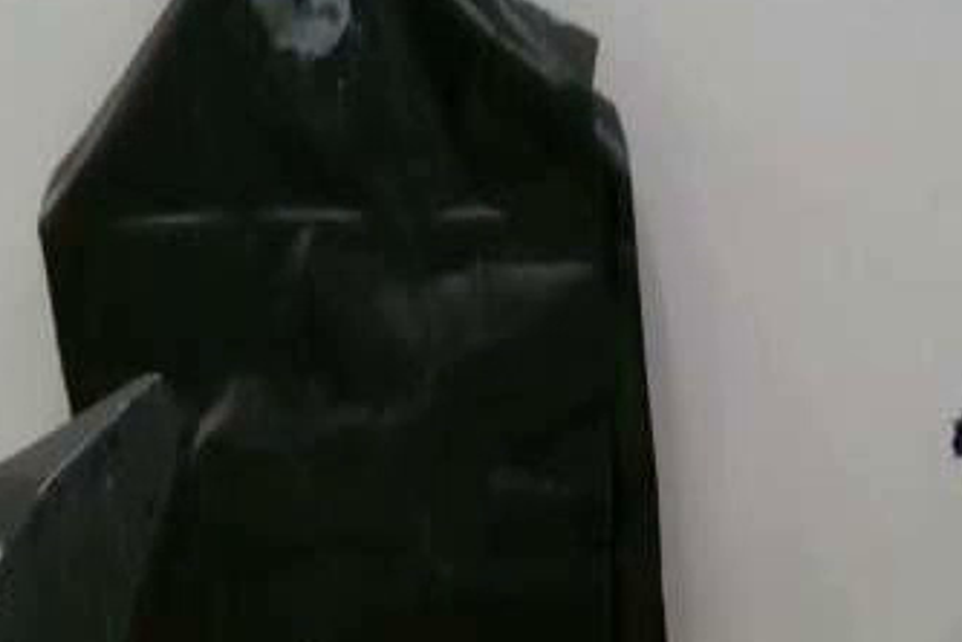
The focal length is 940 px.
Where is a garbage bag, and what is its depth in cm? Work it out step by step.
Position in the image: (339, 212)
Edges: (51, 281), (633, 231)
Size in the image = √((633 − 51)² + (281 − 231)²) = 584 px
True size ≈ 31.4 cm
Distance = focal length × true size ÷ size in the image = 940 × 31.4 ÷ 584 = 50.5 cm
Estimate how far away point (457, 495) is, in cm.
50.8
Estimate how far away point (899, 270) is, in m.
0.472
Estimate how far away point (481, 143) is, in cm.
46.2
